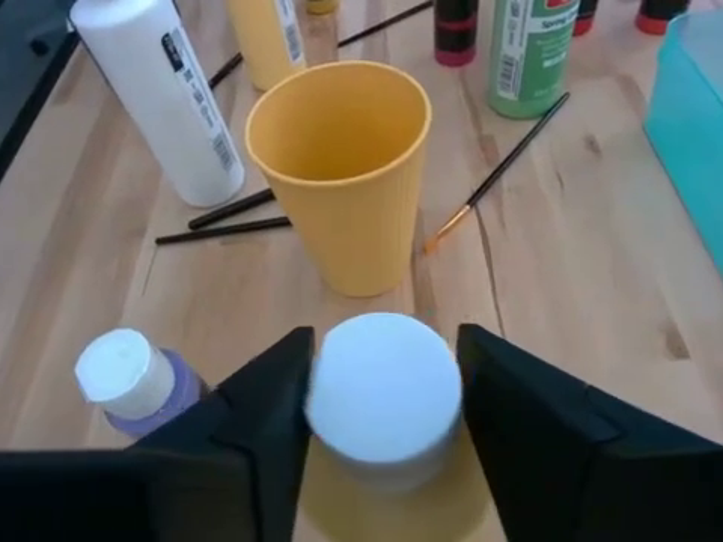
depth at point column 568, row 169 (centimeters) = 32
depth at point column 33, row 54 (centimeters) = 219
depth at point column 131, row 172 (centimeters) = 37
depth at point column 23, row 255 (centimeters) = 33
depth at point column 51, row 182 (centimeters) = 37
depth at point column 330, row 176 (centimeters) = 27
